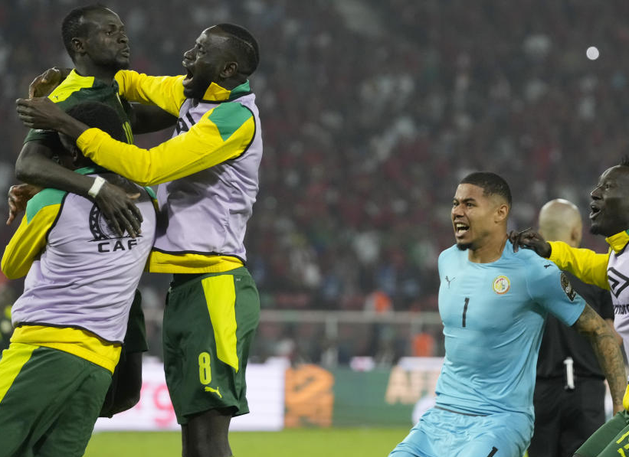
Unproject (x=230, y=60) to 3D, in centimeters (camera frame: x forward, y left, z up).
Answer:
(970, 39, 80)

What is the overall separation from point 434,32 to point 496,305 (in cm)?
4173

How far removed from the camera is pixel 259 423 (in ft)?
104

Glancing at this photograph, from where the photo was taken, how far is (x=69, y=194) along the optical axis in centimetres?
859

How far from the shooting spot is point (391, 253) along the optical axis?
3973 cm

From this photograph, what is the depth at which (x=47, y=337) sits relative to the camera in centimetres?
836

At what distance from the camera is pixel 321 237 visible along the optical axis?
40283mm

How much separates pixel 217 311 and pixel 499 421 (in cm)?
138

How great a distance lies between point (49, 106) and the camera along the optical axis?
28.5 ft

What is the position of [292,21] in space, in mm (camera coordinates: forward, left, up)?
(48564, 525, 4907)

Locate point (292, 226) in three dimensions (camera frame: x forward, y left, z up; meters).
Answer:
(40.12, 0.43, 0.03)

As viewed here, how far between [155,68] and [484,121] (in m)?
8.70

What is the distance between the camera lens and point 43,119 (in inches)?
341

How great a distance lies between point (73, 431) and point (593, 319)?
9.11 feet

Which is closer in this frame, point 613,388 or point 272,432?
point 613,388

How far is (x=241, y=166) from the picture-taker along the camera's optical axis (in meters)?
9.77

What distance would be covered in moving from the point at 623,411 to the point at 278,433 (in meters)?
20.6

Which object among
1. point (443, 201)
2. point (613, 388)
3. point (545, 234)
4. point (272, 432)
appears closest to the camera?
point (613, 388)

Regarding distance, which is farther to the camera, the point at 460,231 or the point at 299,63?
the point at 299,63

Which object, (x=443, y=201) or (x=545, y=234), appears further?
(x=443, y=201)

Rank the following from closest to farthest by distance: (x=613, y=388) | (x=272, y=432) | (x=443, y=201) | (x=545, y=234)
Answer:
1. (x=613, y=388)
2. (x=545, y=234)
3. (x=272, y=432)
4. (x=443, y=201)

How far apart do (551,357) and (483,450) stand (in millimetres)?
5021

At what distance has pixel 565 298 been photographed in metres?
9.61
